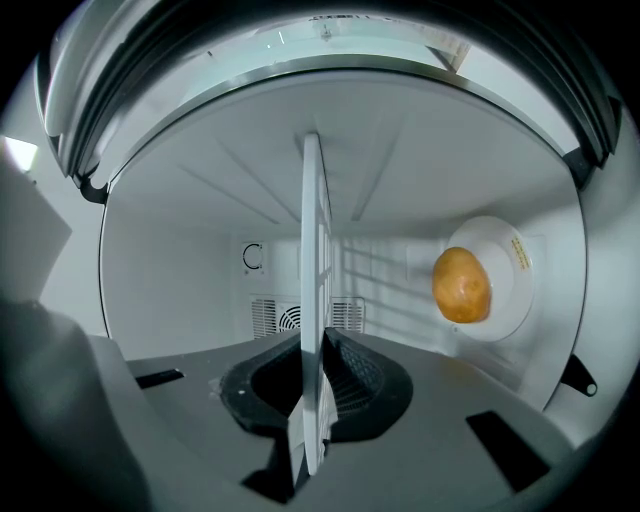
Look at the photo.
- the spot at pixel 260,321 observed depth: 24.8 cm
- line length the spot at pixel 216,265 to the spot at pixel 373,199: 25.2 cm
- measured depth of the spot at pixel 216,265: 22.3 cm
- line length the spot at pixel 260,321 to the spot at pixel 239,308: 4.8 cm
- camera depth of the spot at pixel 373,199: 14.3 cm
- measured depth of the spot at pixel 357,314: 23.0 cm
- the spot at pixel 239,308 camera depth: 25.3 cm
